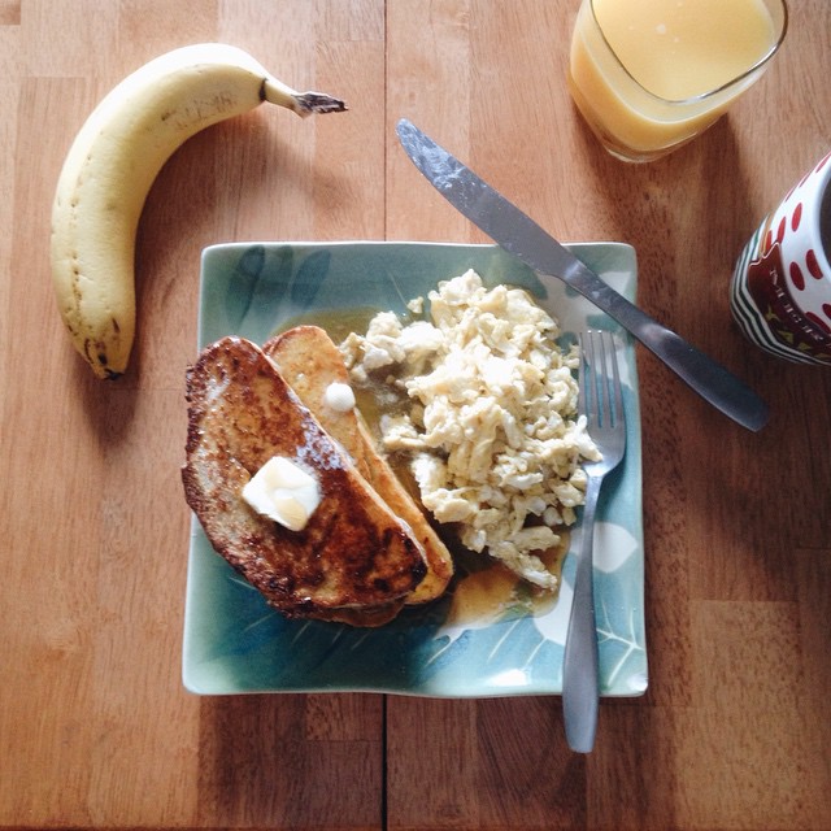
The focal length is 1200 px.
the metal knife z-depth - 561 mm
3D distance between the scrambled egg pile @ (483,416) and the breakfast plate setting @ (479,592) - 85 mm
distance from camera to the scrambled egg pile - 538 mm
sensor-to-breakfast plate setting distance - 559 mm
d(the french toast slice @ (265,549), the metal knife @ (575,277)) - 191 mm
